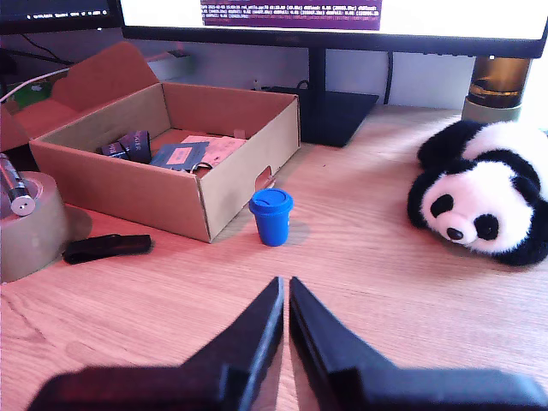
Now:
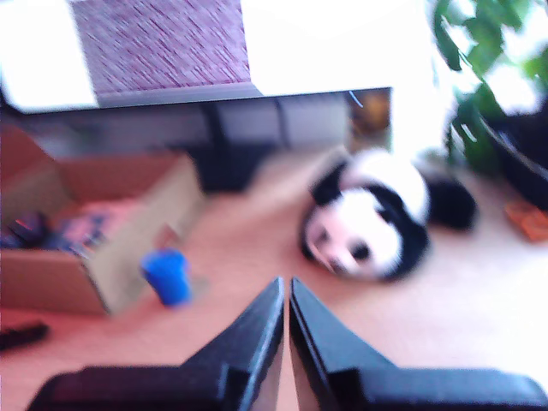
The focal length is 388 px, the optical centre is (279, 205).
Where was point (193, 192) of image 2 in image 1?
[295, 137]
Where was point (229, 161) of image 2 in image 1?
[328, 112]
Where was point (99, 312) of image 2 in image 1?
[202, 239]
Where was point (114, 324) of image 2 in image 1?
[216, 252]
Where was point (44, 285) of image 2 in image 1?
[156, 202]
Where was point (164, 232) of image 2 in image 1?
[265, 173]
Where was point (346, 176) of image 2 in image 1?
[472, 146]
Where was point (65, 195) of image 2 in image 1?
[166, 121]
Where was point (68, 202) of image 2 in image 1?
[168, 128]
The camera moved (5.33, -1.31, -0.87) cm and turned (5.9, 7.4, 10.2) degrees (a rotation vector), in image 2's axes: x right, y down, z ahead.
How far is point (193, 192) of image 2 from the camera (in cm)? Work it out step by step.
Match in image 1: (295, 137)
Lens distortion: small
Corrected for the turn = (295, 137) rotated by (-5.9, -7.4, -10.2) degrees = (236, 180)
Disparity in x = 236 - 193 = 43 px
Pixels from centre = 236 - 279 = -43 px
Depth = (focal length * move right - pixels from centre * move ahead) / disparity = (388 * 5.33 - (-43) * (-0.87)) / 43 = (2068.04 - 37.41) / 43 = 2030.63 / 43 = 47.2 cm
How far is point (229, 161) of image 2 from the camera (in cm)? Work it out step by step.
Match in image 1: (328, 112)
Lens distortion: small
Corrected for the turn = (328, 112) rotated by (-5.9, -7.4, -10.2) degrees = (264, 151)
Disparity in x = 264 - 229 = 35 px
Pixels from centre = 264 - 279 = -15 px
Depth = (focal length * move right - pixels from centre * move ahead) / disparity = (388 * 5.33 - (-15) * (-0.87)) / 35 = (2068.04 - 13.05) / 35 = 2054.99 / 35 = 58.7 cm
